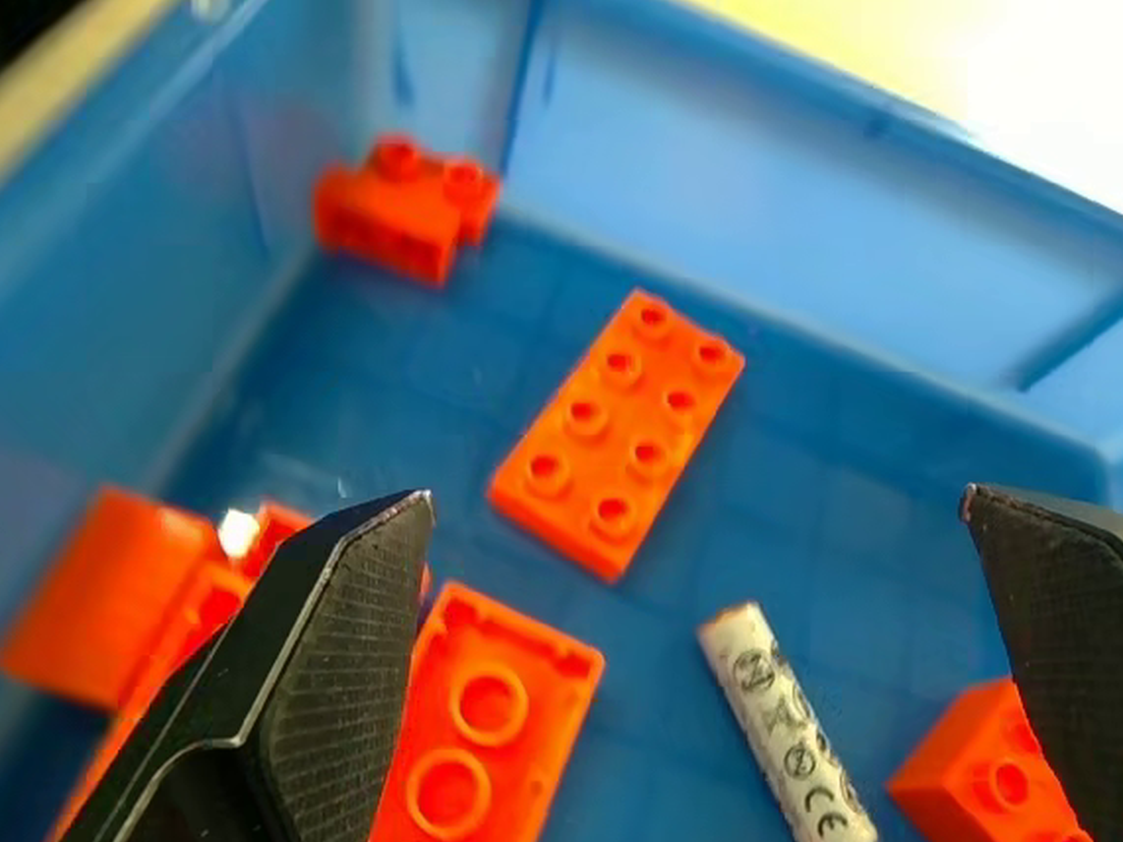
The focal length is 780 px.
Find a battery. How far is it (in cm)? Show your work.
Position in the image: (832, 829)
Edge pixels: (754, 752), (817, 721)
Size in pixels = sqrt((817 - 754)**2 + (752 - 721)**2) = 70 px
True size ~ 1.3 cm
Distance from the camera = focal length * true size / size in pixels = 780 * 1.3 / 70 = 14.5 cm
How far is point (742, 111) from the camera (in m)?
0.159
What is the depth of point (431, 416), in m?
0.165
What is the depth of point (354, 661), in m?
0.073
